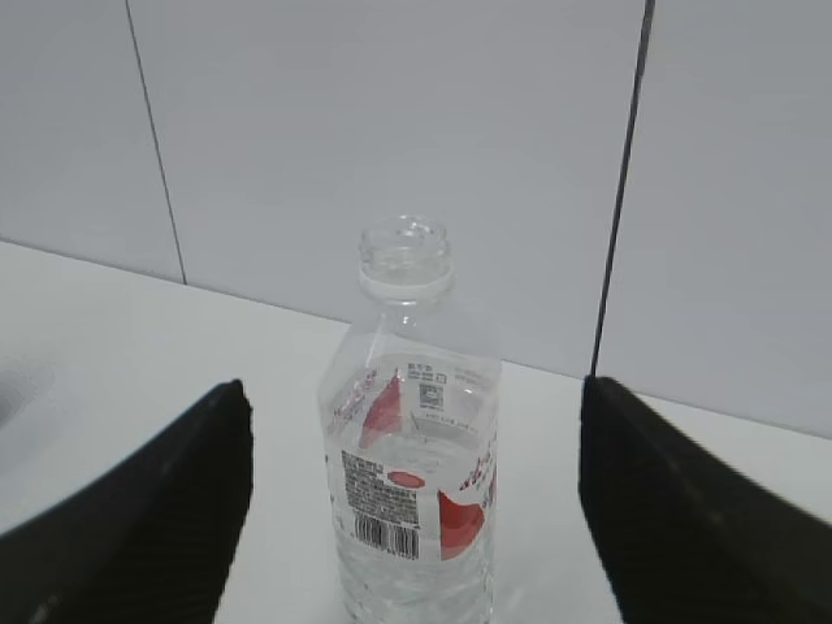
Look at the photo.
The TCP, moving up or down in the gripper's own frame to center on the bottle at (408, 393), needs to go 5 cm down.
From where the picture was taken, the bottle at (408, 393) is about 22 cm away.
